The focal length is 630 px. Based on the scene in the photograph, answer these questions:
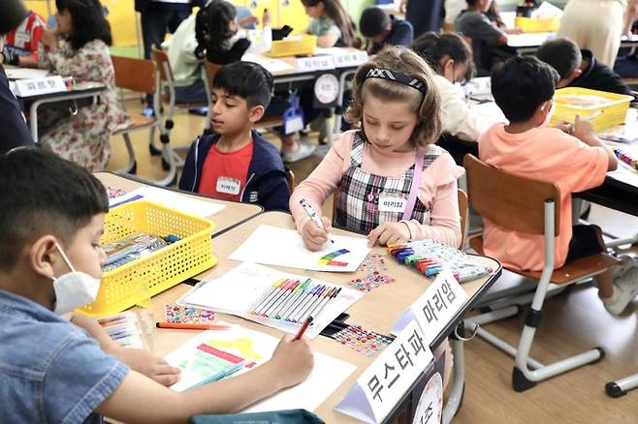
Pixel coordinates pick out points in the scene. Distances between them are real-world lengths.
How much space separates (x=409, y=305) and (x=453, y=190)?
60cm

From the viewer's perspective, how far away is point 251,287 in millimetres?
1320

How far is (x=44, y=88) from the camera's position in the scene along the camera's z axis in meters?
3.18

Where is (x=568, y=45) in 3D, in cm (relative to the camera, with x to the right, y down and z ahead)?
(116, -77, 293)

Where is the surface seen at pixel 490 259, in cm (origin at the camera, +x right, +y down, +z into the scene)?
(41, 11, 149)

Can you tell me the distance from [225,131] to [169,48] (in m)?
2.40

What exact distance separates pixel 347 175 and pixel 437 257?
0.51 m

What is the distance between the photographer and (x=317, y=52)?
436 cm

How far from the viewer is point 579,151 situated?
2.04 meters

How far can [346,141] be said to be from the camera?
1881mm

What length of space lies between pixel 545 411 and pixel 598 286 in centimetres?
69

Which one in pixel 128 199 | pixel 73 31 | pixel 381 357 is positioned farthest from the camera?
pixel 73 31

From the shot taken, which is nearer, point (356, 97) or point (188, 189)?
point (356, 97)

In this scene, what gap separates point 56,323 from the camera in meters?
0.84

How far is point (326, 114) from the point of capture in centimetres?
444

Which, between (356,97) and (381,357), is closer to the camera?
(381,357)

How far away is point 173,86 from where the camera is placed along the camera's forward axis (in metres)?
4.14

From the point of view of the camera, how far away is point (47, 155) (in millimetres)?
908

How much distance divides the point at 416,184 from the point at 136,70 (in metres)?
2.67

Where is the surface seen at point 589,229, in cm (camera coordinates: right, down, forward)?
(98, 7, 229)

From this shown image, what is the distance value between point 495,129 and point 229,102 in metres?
0.96

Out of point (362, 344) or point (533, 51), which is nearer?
point (362, 344)

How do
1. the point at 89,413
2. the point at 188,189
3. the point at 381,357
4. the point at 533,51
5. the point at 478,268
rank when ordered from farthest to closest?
the point at 533,51 > the point at 188,189 > the point at 478,268 > the point at 381,357 > the point at 89,413
